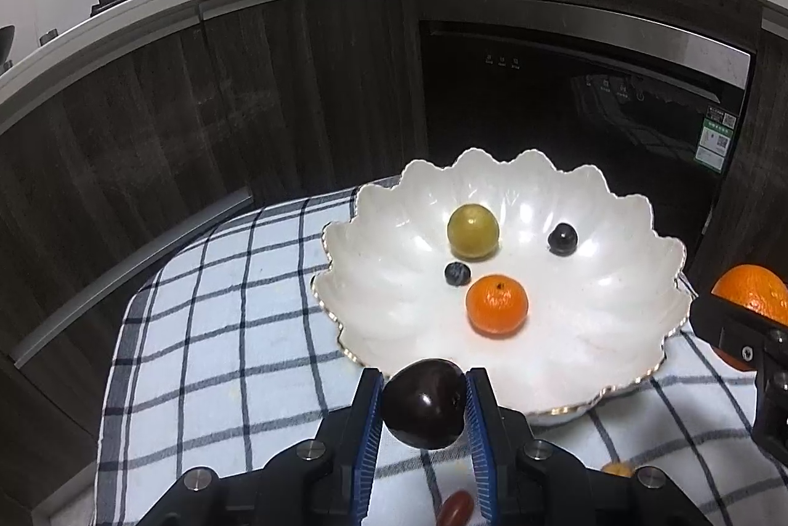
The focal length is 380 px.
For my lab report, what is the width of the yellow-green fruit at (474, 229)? 46 mm.
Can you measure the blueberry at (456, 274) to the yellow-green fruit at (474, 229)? 43 mm.
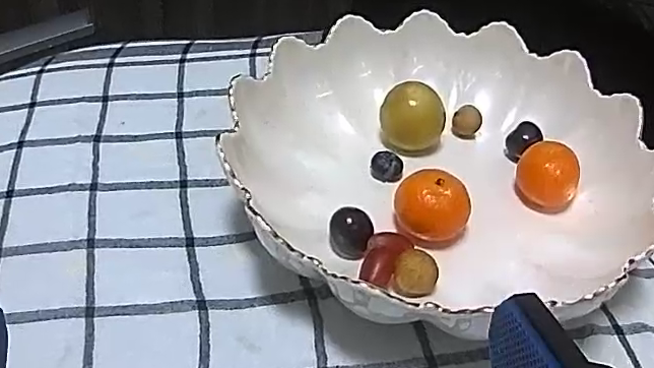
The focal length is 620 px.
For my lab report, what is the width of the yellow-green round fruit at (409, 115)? 49 mm.
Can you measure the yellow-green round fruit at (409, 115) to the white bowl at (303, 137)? 77 mm.
